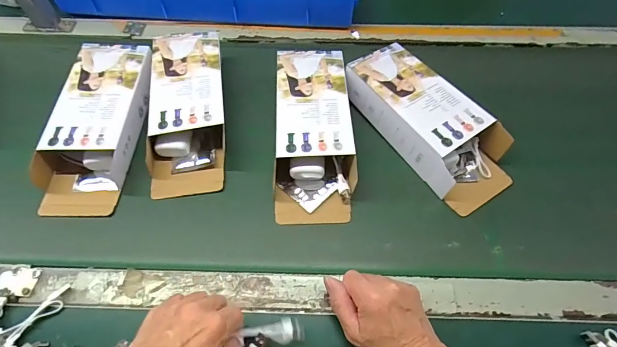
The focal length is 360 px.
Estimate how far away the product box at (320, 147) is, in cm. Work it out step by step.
Edge pixels: (315, 50), (315, 223)
Physical size ≈ 23.5 cm
Apparent size = 223 - 50 = 173 px
Distance from the camera = focal length * physical size / apparent size = 360 * 23.5 / 173 = 48.9 cm
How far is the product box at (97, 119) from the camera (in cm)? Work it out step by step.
Edge pixels: (120, 44), (62, 216)
Physical size ≈ 25.0 cm
Apparent size = sqrt((120 - 62)^2 + (216 - 44)^2) = 182 px
Distance from the camera = focal length * physical size / apparent size = 360 * 25.0 / 182 = 49.5 cm
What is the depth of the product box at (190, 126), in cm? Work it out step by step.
Edge pixels: (186, 33), (185, 196)
Physical size ≈ 23.1 cm
Apparent size = sqrt((186 - 185)^2 + (196 - 33)^2) = 163 px
Distance from the camera = focal length * physical size / apparent size = 360 * 23.1 / 163 = 51.0 cm
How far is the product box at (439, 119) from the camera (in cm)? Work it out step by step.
Edge pixels: (370, 53), (501, 192)
Physical size ≈ 26.0 cm
Apparent size = sqrt((501 - 370)^2 + (192 - 53)^2) = 191 px
Distance from the camera = focal length * physical size / apparent size = 360 * 26.0 / 191 = 49.0 cm
